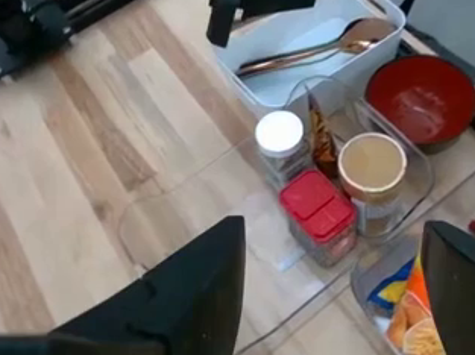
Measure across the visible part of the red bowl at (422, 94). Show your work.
Real size ≈ 10.9 cm
Edges: (390, 63), (463, 130)
Size in the image = √((463 − 390)² + (130 − 63)²) = 99 px
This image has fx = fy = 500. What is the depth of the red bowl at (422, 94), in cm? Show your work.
Depth = focal length × real size / size in the image = 500 × 10.9 / 99 = 55.1 cm
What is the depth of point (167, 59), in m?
0.678
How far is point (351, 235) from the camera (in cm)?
46.6
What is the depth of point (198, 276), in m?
0.076
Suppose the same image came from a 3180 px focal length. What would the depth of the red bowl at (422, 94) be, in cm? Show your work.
Depth = focal length × real size / size in the image = 3180 × 10.9 / 99 = 350.1 cm
